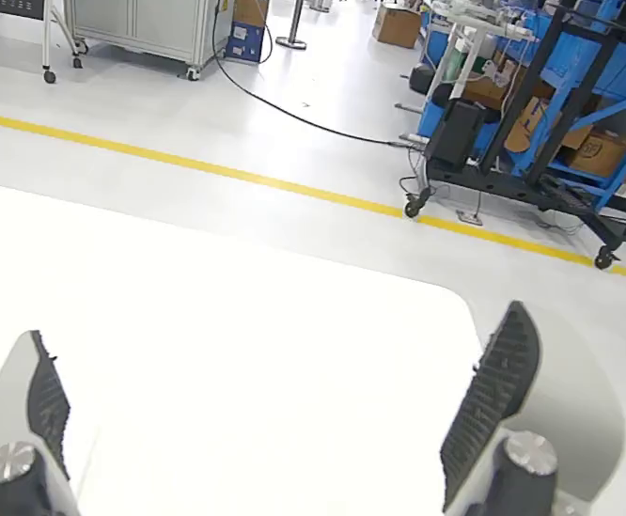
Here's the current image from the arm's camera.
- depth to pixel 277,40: 4.58m
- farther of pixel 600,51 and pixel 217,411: Pixel 600,51
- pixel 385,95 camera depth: 3.92m
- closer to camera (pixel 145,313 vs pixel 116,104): Pixel 145,313
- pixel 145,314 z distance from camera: 0.39m
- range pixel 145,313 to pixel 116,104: 2.61m
